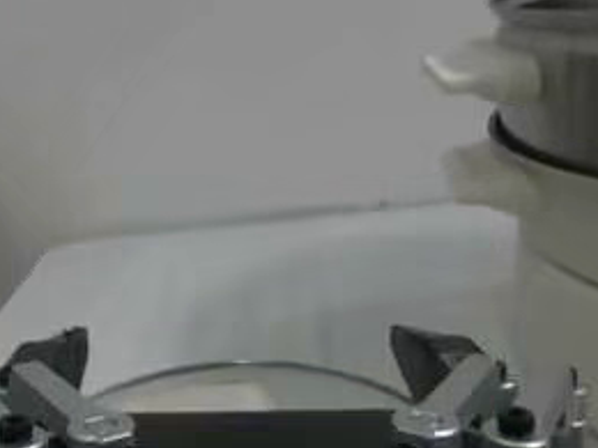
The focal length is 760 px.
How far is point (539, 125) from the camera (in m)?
0.372
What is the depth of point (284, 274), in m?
0.639
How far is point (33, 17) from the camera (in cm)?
75.0
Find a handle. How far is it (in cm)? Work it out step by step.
Position in the image: (484, 70)
Endpoints: (426, 71), (539, 71)
Apparent span = 539 - 426 = 113 px
Real span ≈ 5.5 cm
Distance from the camera = focal length * real span / apparent span = 760 * 5.5 / 113 = 37.0 cm
